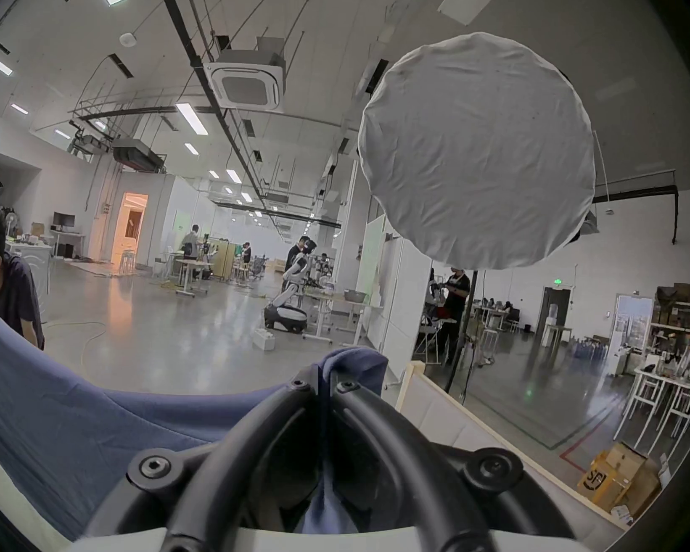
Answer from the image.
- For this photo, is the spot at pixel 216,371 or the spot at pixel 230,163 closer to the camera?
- The spot at pixel 216,371
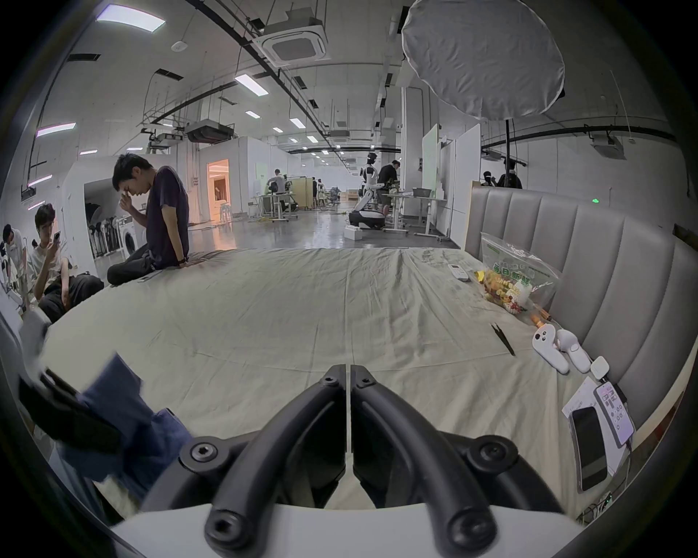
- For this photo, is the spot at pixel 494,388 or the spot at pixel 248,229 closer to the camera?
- The spot at pixel 494,388
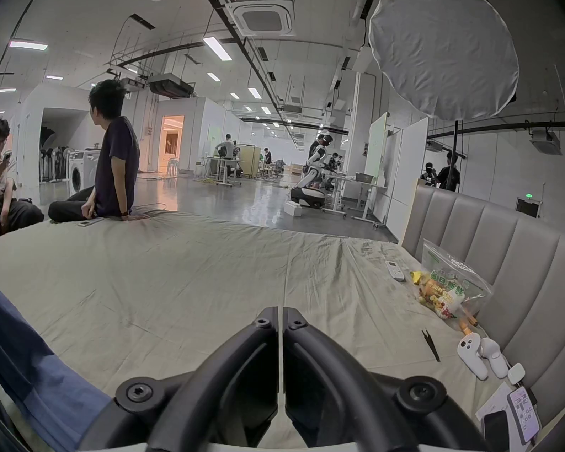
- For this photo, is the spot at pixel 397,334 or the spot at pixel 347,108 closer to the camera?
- The spot at pixel 397,334
